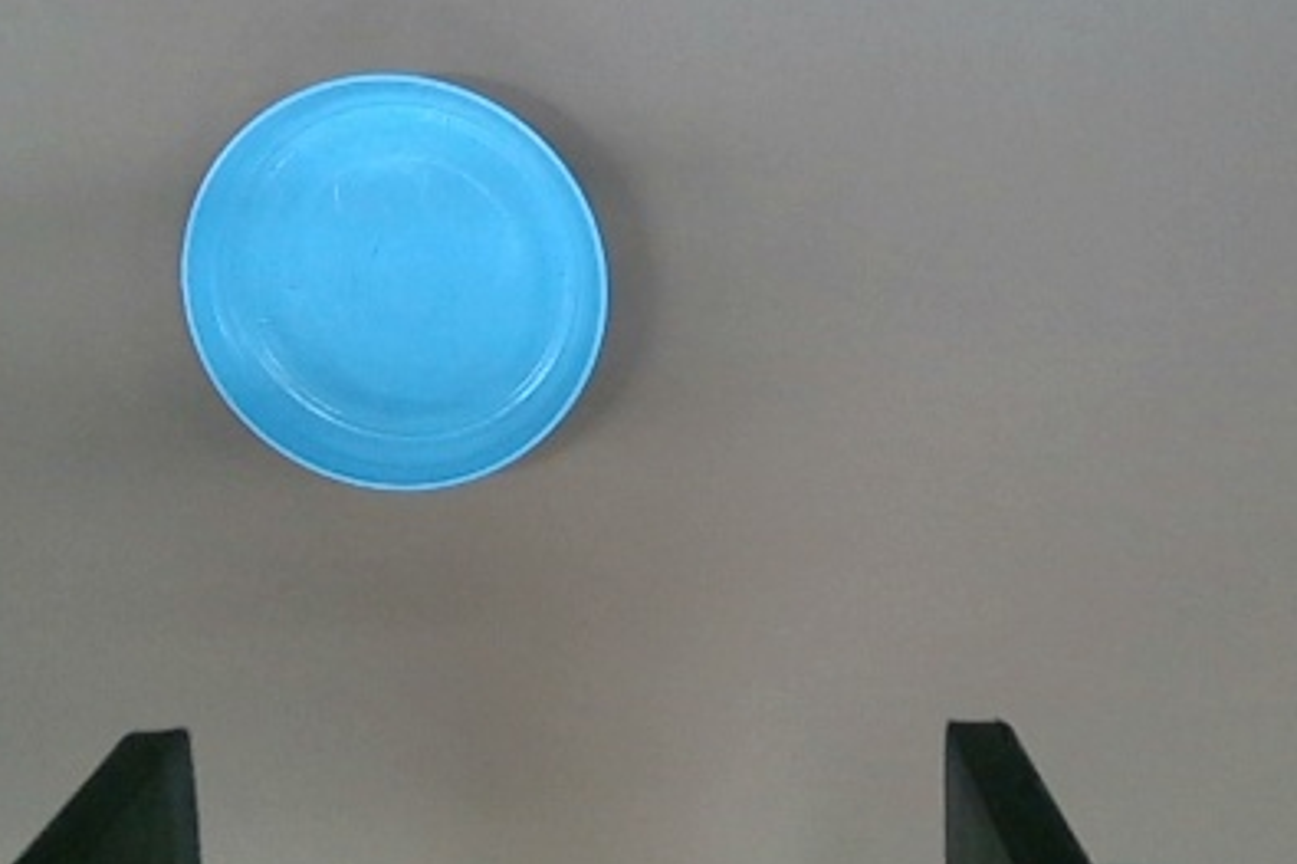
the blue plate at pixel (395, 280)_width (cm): 19.9
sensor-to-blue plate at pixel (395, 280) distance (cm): 60.8
